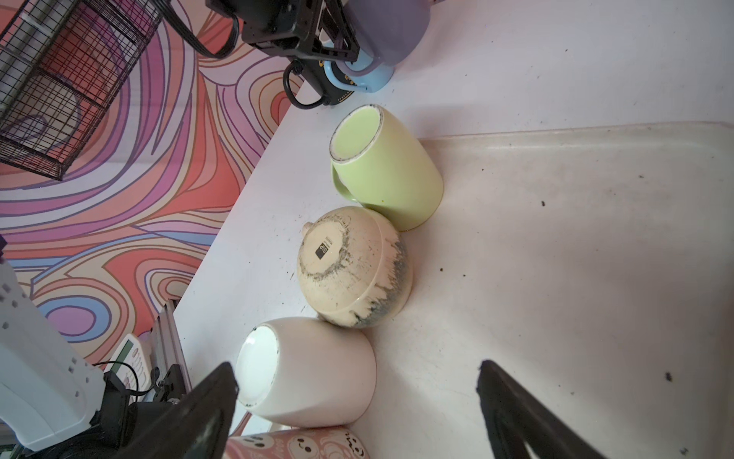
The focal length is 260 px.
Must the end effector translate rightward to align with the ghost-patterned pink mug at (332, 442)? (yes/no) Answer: No
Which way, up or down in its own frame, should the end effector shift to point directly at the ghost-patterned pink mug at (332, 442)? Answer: Down
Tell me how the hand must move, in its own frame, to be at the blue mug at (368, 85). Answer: Right: 3.1 centimeters, up: 9.5 centimeters, forward: 40.2 centimeters
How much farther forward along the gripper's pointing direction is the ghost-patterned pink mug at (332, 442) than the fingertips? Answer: 4.7 centimeters
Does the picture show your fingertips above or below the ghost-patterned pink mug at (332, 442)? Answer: Above
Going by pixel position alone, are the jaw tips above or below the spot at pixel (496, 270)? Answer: Below
